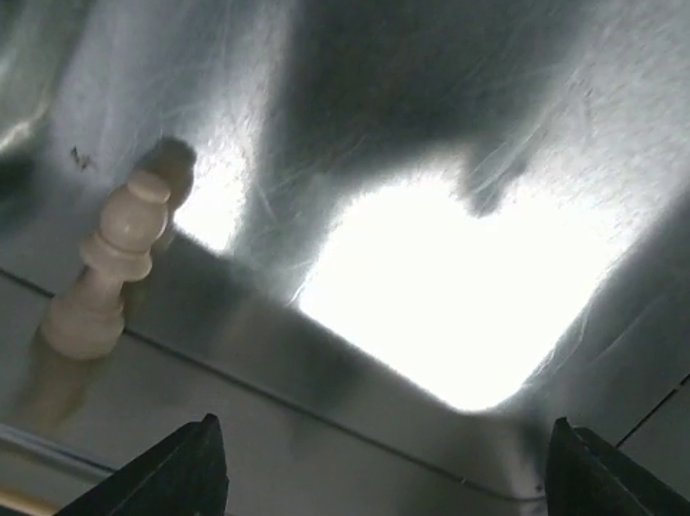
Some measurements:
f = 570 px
Which of point <461, 320> and point <597, 456> is at the front, depth-wise?
[A] point <597, 456>
[B] point <461, 320>
A
For this photo, is point <172, 290> or point <362, 3> closer to the camera?
[A] point <362, 3>
[B] point <172, 290>
A
From the camera, how far is point <231, 258>?
[A] 27.0 centimeters
[B] 13.8 centimeters
B
